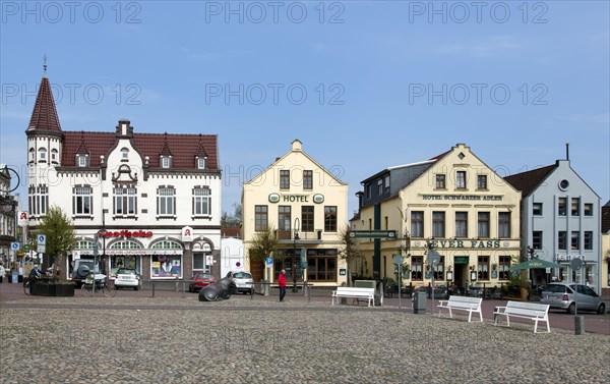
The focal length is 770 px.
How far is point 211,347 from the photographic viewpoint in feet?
52.2

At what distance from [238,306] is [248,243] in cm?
2462

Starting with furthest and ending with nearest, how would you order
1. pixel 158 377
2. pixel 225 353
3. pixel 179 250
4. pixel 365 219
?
pixel 365 219 → pixel 179 250 → pixel 225 353 → pixel 158 377

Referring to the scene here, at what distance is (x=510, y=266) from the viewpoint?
173 feet

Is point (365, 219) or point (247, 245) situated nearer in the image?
point (247, 245)

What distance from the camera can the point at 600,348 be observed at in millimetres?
18156

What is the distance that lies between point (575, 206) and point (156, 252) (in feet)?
102

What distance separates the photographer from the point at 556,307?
35469 millimetres

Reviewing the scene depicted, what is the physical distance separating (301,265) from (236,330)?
33632 millimetres

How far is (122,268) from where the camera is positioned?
1853 inches

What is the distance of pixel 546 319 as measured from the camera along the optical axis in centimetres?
2189

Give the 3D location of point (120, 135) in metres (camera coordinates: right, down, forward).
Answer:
(-13.08, -3.96, 54.41)

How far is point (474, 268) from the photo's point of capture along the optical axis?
54.0m

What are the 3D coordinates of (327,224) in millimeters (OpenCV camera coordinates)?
(1661, 2362, 55719)

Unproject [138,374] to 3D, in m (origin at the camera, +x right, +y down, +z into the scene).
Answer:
(-2.66, 2.91, 12.28)

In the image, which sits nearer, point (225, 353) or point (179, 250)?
point (225, 353)

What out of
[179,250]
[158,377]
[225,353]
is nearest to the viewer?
[158,377]

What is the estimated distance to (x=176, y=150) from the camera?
55438 millimetres

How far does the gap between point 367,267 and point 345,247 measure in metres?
8.80

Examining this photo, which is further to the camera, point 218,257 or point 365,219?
point 365,219

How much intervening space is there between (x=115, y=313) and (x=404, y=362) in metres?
13.2

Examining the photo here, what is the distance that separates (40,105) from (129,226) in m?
10.5

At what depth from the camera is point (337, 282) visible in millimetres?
55469
